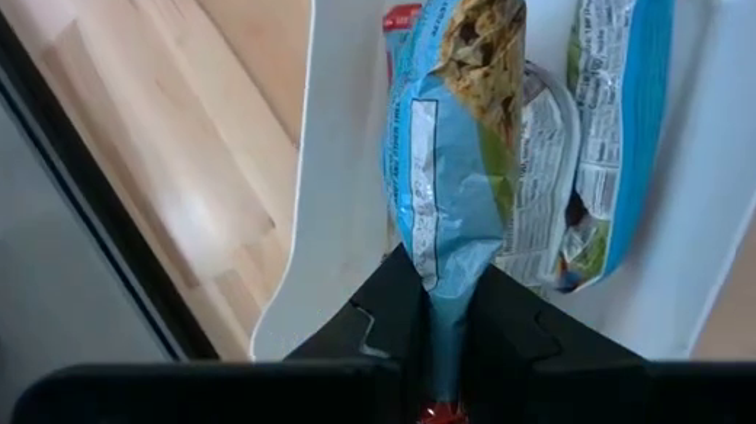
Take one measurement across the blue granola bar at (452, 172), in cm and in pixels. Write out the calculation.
True size ≈ 2.3 cm
Edge pixels: (384, 168), (516, 177)
Apparent size = √((516 − 384)² + (177 − 168)²) = 132 px
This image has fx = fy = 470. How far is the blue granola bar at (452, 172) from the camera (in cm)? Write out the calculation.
Depth = focal length × true size ÷ apparent size = 470 × 2.3 ÷ 132 = 8.2 cm
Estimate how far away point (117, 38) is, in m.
0.27
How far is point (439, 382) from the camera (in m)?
0.08
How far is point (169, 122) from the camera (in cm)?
27.5
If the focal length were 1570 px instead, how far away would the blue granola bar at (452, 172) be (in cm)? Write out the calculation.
Depth = focal length × true size ÷ apparent size = 1570 × 2.3 ÷ 132 = 27.4 cm
